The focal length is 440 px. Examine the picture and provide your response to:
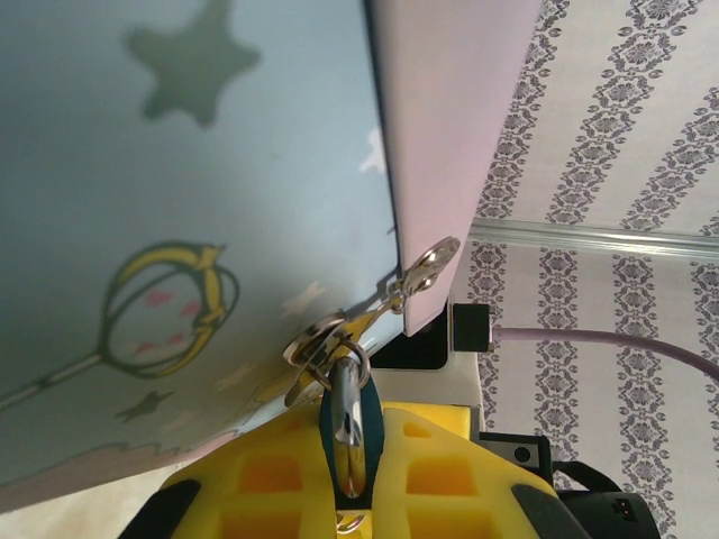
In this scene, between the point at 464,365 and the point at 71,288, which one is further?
the point at 464,365

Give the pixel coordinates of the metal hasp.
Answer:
(425, 267)

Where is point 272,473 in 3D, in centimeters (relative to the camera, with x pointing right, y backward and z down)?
(-1.3, -7.0, 3.2)

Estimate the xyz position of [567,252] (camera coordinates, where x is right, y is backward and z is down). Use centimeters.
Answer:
(43.4, -88.5, -4.3)

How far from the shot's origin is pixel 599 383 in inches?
30.12

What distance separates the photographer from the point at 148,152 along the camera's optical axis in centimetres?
3.8

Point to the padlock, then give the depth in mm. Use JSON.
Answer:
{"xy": [335, 418], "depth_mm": 72}

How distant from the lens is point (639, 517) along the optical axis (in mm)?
204

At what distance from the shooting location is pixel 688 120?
0.613 metres

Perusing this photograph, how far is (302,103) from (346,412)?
0.157 ft

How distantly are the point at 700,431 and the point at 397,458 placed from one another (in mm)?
874

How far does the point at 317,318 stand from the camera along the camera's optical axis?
0.265 feet

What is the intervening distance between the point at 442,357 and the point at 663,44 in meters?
0.566

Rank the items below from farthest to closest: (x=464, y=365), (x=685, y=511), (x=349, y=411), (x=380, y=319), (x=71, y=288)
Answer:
(x=685, y=511)
(x=464, y=365)
(x=380, y=319)
(x=349, y=411)
(x=71, y=288)

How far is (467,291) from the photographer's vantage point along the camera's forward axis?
88.5cm

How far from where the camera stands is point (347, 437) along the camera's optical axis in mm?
71

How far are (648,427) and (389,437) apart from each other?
0.838 m

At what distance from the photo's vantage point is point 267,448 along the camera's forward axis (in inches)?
2.83

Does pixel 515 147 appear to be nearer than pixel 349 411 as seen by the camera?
No
